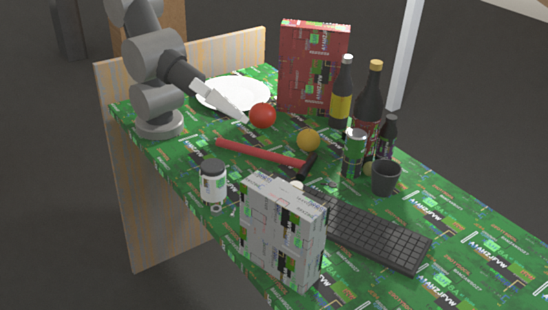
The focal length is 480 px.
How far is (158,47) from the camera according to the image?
1.133 meters

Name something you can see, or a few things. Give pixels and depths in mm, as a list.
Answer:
- bottle (341, 95): 1424 mm
- box (309, 65): 1456 mm

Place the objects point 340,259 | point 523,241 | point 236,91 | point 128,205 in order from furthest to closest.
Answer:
1. point 128,205
2. point 236,91
3. point 523,241
4. point 340,259

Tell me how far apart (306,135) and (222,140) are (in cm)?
23.9

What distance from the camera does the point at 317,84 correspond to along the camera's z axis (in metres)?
1.487

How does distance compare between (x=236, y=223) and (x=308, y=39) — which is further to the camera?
(x=308, y=39)

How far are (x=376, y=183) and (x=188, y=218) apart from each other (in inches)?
42.92

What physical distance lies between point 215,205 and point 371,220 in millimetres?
374

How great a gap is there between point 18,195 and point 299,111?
166.5 cm

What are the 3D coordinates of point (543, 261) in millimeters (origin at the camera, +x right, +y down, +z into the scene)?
(604, 240, 1081)

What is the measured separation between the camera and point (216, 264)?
6.969ft

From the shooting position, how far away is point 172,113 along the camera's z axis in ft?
4.667

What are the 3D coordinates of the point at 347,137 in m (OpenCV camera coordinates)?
(0.188, -0.045, 1.229)

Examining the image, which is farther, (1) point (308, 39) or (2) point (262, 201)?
(1) point (308, 39)

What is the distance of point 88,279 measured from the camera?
2.025 meters

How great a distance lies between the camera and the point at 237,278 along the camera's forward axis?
206.6cm

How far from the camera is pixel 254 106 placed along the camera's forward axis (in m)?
1.445

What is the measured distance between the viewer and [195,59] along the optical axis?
1.700 metres
